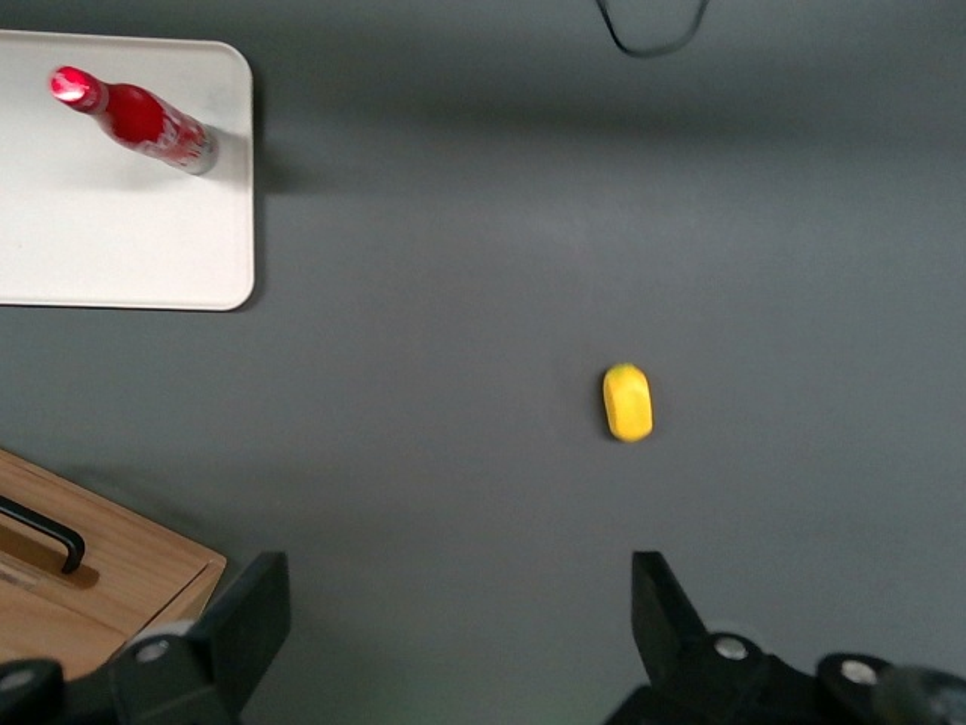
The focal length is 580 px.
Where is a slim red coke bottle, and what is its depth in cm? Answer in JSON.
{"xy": [136, 115], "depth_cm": 45.7}
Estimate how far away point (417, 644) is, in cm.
66.9
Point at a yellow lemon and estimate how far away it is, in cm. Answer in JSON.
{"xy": [627, 401], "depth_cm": 60.0}
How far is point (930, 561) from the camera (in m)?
0.689
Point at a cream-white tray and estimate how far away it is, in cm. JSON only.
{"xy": [106, 227], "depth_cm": 59.7}
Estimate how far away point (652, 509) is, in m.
0.663
